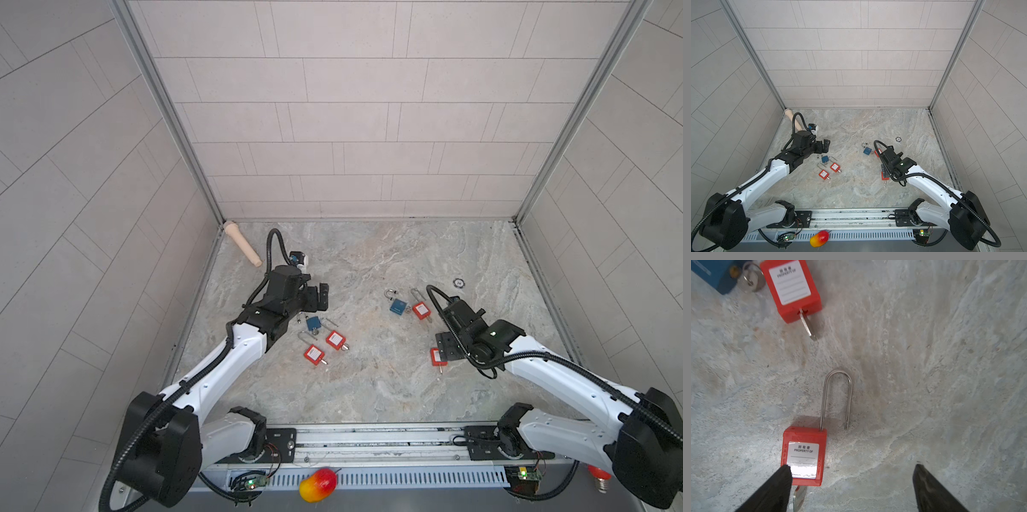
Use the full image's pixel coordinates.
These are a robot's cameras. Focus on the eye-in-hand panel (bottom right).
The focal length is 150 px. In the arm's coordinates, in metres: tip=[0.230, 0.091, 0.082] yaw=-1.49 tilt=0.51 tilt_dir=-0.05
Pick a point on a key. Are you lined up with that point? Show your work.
Key: pixel (800, 496)
Where the gripper would land: (842, 440)
Error right in the picture ≈ -0.042 m
Error up in the picture ≈ -0.052 m
Picture right, in the arm's axes = (cos(yaw), sin(yaw)) = (cos(-1.49), sin(-1.49)) = (0.081, -0.997)
Picture up, in the arm's axes = (-sin(yaw), cos(yaw)) = (0.997, 0.081)
Move = error right × picture right + error up × picture up = -0.042 × (0.081, -0.997) + (-0.052) × (0.997, 0.081) = (-0.055, 0.038) m
Goal = tip + move = (0.230, 0.091) + (-0.055, 0.038) = (0.175, 0.129) m
Length of the move = √((-0.055)² + 0.038²) = 0.067 m
Lined up (within 0.02 m)? 0.067 ≥ 0.02, so no
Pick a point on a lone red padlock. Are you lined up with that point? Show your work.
Lone red padlock: pixel (805, 455)
Where the gripper would land: (842, 440)
Error right in the picture ≈ -0.034 m
Error up in the picture ≈ -0.005 m
Picture right, in the arm's axes = (cos(yaw), sin(yaw)) = (cos(-1.49), sin(-1.49)) = (0.081, -0.997)
Picture up, in the arm's axes = (-sin(yaw), cos(yaw)) = (0.997, 0.081)
Move = error right × picture right + error up × picture up = -0.034 × (0.081, -0.997) + (-0.005) × (0.997, 0.081) = (-0.008, 0.033) m
Goal = tip + move = (0.230, 0.091) + (-0.008, 0.033) = (0.222, 0.124) m
Length of the move = √((-0.008)² + 0.033²) = 0.034 m
Lined up (within 0.02 m)? 0.034 ≥ 0.02, so no
